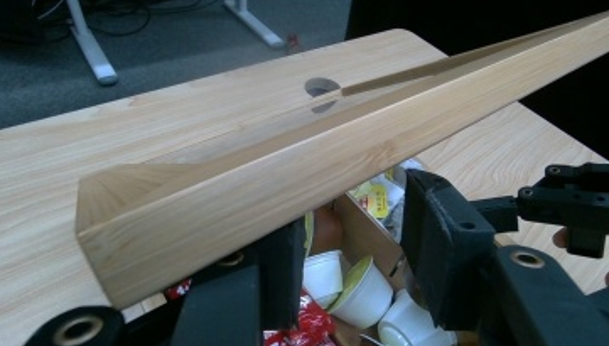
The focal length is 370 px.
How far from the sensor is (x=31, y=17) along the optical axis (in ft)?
4.820

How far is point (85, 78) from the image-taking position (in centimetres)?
153.2

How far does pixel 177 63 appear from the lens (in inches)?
66.82

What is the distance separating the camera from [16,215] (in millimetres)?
303

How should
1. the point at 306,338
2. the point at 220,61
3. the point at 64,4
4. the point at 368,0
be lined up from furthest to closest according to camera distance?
the point at 64,4
the point at 220,61
the point at 368,0
the point at 306,338

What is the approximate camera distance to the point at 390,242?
9.56 inches

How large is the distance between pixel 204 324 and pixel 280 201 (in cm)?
2.5

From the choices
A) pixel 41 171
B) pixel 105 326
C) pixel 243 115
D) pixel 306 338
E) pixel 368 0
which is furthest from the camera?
pixel 368 0

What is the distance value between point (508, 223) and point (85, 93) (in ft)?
5.365

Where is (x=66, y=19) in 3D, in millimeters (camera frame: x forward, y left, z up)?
(1776, 1130, 731)

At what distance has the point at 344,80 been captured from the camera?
510mm

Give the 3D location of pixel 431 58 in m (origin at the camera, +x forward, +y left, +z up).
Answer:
(0.589, -0.206, 0.187)

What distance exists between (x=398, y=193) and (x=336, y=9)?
237.4 centimetres

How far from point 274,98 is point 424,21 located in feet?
2.731

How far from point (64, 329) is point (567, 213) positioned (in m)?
0.221

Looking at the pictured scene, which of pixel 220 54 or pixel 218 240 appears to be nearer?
pixel 218 240

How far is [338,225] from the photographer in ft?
0.892

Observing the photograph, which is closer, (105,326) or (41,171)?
(105,326)

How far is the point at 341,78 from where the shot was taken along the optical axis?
1.677 ft

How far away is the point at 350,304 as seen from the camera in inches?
9.42

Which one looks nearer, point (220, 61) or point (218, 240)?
point (218, 240)

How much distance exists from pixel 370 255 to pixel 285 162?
20.8cm

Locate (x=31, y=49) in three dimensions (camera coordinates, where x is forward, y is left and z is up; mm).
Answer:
(1611, 1176, 531)
